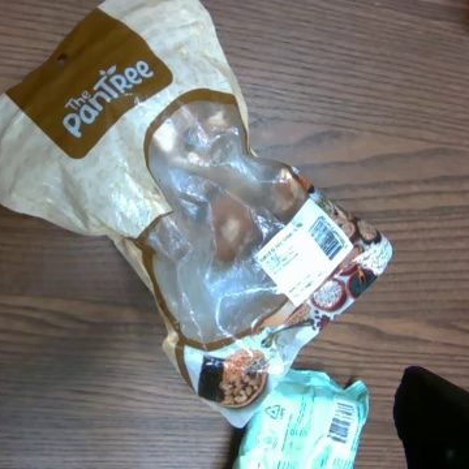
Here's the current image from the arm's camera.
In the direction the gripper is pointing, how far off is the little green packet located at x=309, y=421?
approx. 111 millimeters

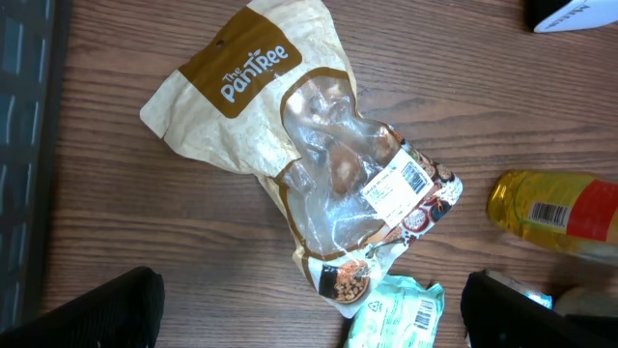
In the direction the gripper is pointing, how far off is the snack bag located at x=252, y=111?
approx. 126 millimeters

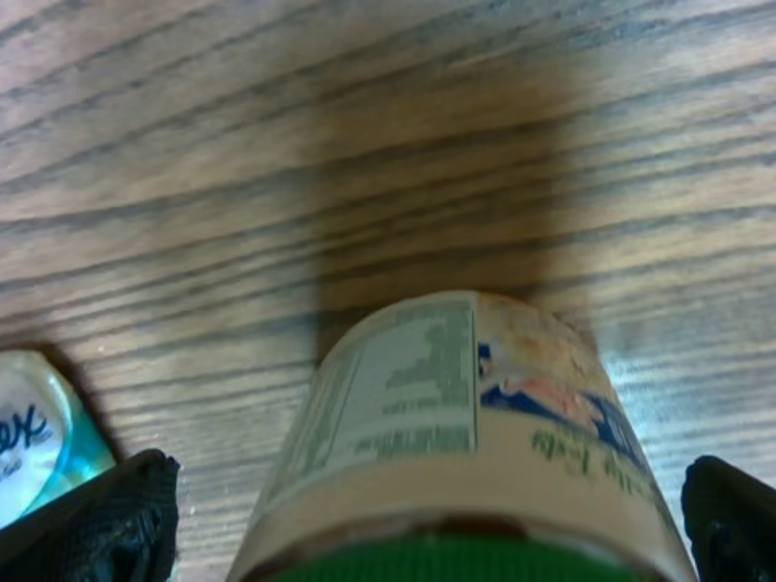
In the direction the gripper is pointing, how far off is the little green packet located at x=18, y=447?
approx. 8 millimeters

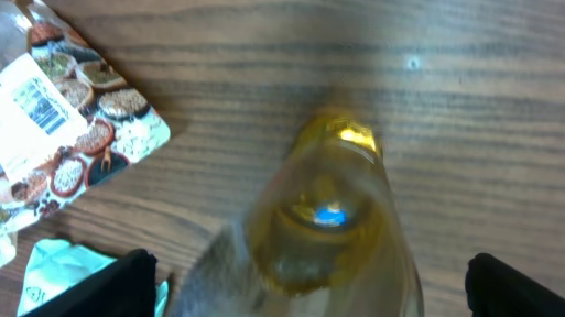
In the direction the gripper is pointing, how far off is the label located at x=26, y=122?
approx. 72 millimeters

